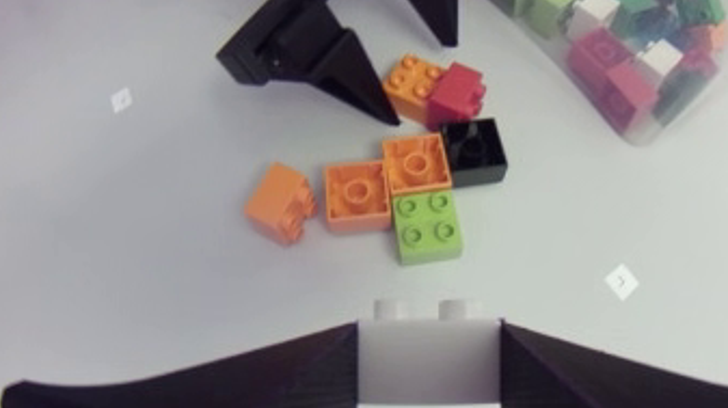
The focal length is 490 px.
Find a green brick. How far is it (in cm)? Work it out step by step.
Position in the image: (424, 210)
Opposite edges: (422, 195), (432, 259)
Span in pixels = sqrt((432 - 422)**2 + (259 - 195)**2) = 65 px
Real span ~ 3.3 cm
Depth = focal length * real span / span in pixels = 490 * 3.3 / 65 = 24.9 cm
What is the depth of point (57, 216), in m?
0.253
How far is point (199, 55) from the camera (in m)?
0.310
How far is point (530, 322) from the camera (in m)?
0.245
